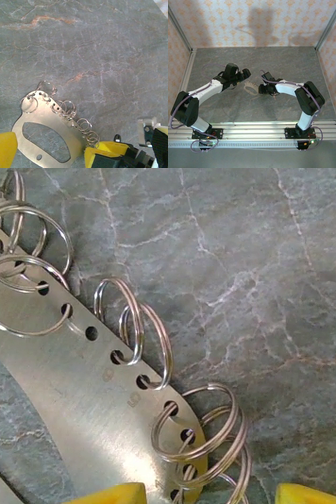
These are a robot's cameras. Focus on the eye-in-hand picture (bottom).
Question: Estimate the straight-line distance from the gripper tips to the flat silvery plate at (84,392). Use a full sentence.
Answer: The separation between the fingertips and the flat silvery plate at (84,392) measures 4.7 centimeters.

